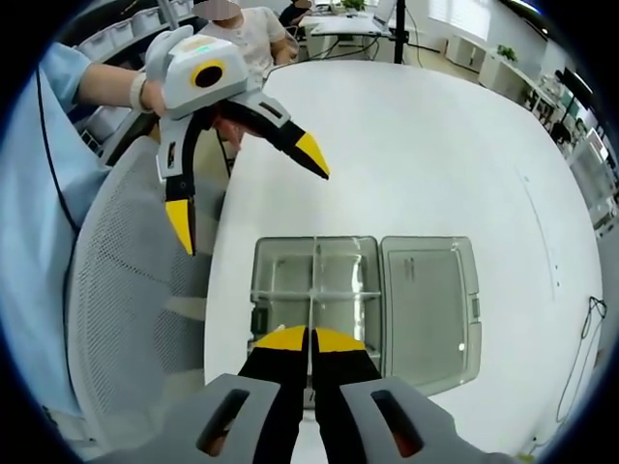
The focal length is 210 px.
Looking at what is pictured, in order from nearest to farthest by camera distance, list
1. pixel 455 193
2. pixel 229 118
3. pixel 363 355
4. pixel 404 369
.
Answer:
pixel 363 355 < pixel 404 369 < pixel 229 118 < pixel 455 193

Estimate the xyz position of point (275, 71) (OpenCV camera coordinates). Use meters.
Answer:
(-0.108, -0.507, 0.468)

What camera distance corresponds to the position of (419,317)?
166mm

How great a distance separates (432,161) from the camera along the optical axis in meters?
0.267

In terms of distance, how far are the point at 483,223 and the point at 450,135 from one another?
0.620 feet

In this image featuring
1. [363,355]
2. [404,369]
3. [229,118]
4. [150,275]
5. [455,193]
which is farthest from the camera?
[455,193]

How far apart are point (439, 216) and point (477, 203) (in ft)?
0.278

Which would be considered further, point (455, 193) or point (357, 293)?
point (455, 193)

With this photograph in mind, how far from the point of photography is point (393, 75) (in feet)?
1.311

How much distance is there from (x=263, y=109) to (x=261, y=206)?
5.11 inches

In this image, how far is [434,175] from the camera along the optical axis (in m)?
0.256

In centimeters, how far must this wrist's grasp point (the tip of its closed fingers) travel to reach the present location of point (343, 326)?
8.2

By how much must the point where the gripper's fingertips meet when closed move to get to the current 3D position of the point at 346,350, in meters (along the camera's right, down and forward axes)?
(0.012, -0.012, -0.046)

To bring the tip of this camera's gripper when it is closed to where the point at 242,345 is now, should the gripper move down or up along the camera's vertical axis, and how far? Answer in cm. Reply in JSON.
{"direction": "down", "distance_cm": 6.0}

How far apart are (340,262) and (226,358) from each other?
174 millimetres

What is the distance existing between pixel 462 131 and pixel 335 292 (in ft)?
1.329

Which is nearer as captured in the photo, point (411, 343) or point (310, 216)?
point (411, 343)

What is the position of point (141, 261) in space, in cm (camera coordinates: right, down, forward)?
(-21.4, 3.1, 19.4)

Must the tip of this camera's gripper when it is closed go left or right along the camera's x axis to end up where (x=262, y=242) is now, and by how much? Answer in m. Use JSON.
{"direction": "left", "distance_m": 0.050}

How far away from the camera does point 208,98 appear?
13.0cm

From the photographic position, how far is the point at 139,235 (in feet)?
0.626

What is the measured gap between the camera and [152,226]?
0.208 m

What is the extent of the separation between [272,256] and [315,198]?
0.301ft

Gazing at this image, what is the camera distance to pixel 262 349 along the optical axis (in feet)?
0.257

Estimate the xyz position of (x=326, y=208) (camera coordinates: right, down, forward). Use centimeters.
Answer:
(2.0, -3.5, 25.2)

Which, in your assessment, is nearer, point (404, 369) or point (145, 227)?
point (404, 369)

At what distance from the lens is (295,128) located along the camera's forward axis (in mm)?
177
